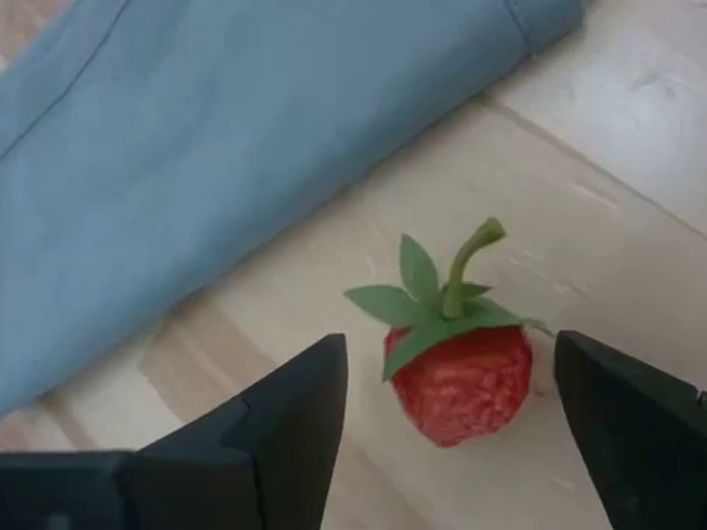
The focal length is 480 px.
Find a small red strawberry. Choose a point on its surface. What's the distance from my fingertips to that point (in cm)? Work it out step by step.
Where the fingertips would meet: pixel (455, 349), depth ≈ 10.9 cm
Small red strawberry: pixel (457, 348), depth ≈ 9.0 cm
Forward = object depth − fingertip depth = 9.0 − 10.9 = -1.9 cm
Right of the fingertips ≈ -0.2 cm
Down from the fingertips ≈ -0.3 cm
Total distance = √(forward² + right² + down²) = √((-1.9)² + (-0.2)² + (-0.3)²) = 1.9 cm
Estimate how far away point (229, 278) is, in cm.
14.6
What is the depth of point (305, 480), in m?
0.075
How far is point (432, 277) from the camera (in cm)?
9.9
